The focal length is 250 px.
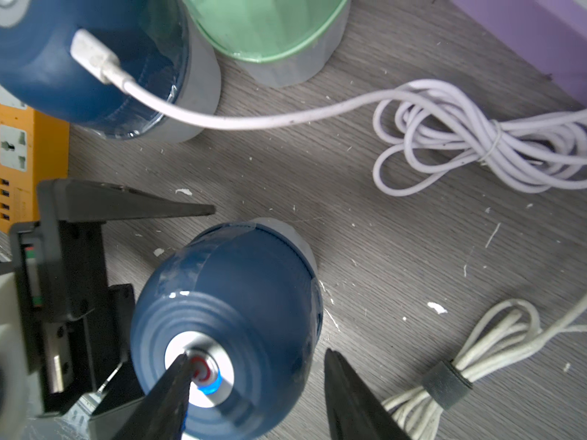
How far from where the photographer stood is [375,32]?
168 millimetres

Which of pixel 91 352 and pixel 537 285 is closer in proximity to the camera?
pixel 91 352

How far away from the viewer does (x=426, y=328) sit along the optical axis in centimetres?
19.0

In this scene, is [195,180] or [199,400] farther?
[195,180]

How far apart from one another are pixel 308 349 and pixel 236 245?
54 millimetres

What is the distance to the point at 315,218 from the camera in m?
0.191

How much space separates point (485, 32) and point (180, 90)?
179 millimetres

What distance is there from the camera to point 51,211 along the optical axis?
11.3 cm

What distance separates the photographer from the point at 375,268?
18.9 cm

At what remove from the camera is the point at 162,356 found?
0.317 feet

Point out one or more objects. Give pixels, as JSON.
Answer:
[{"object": "bundled white cable", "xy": [450, 376]}]

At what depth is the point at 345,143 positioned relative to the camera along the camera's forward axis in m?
0.180

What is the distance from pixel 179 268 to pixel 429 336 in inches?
7.10

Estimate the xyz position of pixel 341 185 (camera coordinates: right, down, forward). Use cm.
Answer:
(3.3, -2.3, 18.4)

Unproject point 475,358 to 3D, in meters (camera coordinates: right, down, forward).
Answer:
(0.118, 0.085, 0.178)

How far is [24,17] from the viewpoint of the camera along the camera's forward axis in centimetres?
8.1

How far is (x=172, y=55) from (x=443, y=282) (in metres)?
0.213

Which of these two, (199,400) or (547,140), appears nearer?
(199,400)
